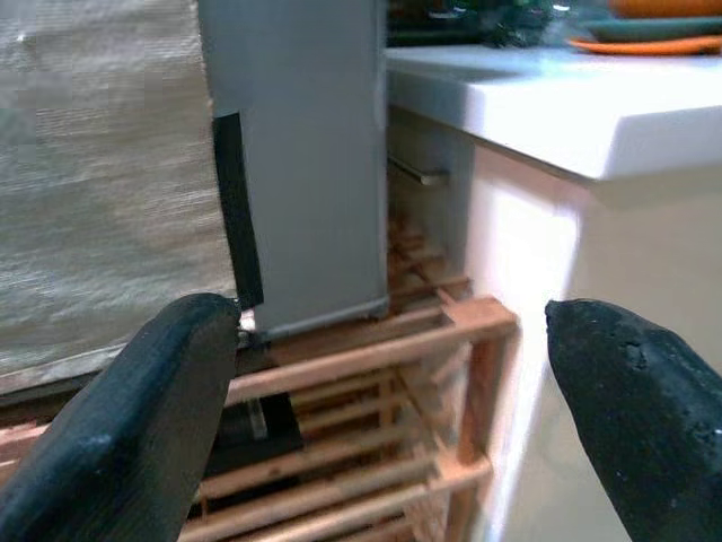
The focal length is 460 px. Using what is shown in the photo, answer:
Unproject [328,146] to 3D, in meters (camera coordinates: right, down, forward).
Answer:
(-0.020, -0.074, 0.283)

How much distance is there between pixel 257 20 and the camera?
0.237 metres

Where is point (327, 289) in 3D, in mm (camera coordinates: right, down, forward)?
(-24, 17, 331)

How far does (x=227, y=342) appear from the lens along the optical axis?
0.298ft

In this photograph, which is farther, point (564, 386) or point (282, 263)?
point (282, 263)

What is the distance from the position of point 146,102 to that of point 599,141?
24.9cm

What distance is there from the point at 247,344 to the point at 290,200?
107 millimetres

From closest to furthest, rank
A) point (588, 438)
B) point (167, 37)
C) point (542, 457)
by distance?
point (588, 438) < point (167, 37) < point (542, 457)

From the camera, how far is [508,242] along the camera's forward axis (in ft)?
1.271

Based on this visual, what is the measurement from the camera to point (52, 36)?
0.674 feet

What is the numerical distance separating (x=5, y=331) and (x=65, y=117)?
0.121 m

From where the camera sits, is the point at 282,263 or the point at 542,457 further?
the point at 542,457

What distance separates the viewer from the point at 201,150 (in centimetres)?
25.1

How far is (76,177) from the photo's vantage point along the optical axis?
9.13 inches

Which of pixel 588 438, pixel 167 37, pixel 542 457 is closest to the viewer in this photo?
pixel 588 438

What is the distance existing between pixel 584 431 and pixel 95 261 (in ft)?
0.835

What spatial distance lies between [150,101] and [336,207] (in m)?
0.125

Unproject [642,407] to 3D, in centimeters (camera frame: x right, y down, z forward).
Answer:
(4.3, 2.1, 6.9)

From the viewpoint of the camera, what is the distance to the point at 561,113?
28.7cm

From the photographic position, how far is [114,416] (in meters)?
0.058

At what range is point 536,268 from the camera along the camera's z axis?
0.362 m

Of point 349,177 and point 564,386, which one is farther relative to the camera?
point 349,177

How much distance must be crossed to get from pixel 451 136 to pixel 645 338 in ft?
1.250
